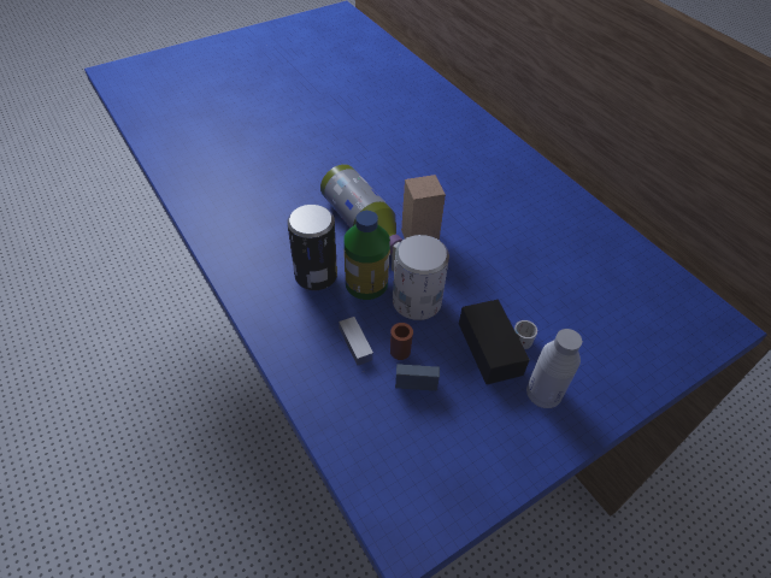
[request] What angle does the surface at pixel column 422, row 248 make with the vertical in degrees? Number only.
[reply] 90
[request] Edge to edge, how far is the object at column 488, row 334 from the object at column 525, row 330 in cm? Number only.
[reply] 0.7
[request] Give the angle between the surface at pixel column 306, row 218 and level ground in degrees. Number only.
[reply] 0
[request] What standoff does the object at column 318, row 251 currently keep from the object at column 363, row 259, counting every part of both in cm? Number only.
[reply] 1.4
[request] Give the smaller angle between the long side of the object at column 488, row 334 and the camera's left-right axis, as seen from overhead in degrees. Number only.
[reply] 74
